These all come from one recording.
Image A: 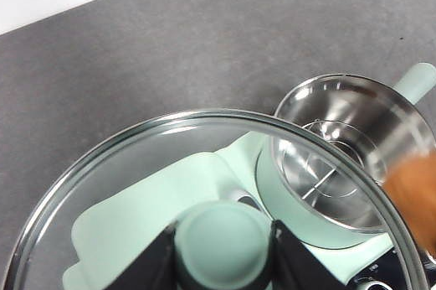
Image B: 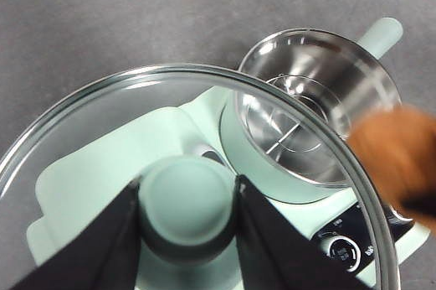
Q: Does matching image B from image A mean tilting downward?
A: yes
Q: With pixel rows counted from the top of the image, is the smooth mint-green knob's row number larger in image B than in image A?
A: no
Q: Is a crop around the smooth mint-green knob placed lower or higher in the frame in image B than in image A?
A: higher
